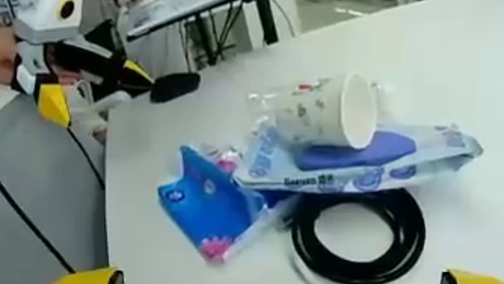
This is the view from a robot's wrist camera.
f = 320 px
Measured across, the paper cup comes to 5.8 centimeters.
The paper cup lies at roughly 26.7 centimeters from the camera.
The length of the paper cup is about 9.9 centimeters.
